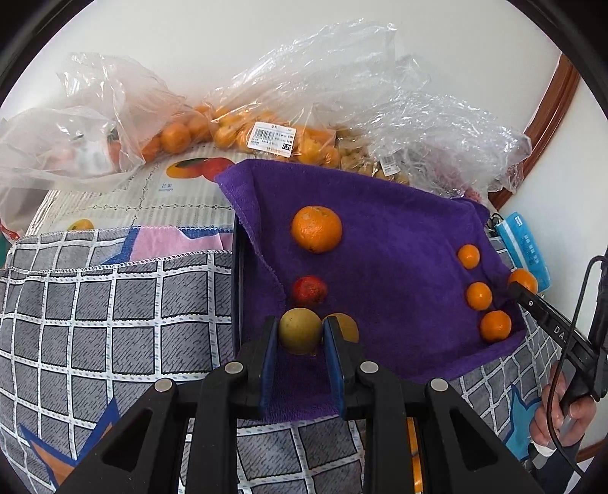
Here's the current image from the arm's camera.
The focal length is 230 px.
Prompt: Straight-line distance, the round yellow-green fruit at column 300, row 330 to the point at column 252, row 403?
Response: about 5.5 cm

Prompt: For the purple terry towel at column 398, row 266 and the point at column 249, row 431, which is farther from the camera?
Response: the purple terry towel at column 398, row 266

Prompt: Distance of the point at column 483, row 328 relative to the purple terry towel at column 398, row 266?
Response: about 12.4 cm

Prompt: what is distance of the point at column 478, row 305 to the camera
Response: about 20.0 cm

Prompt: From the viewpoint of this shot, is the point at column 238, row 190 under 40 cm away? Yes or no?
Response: yes

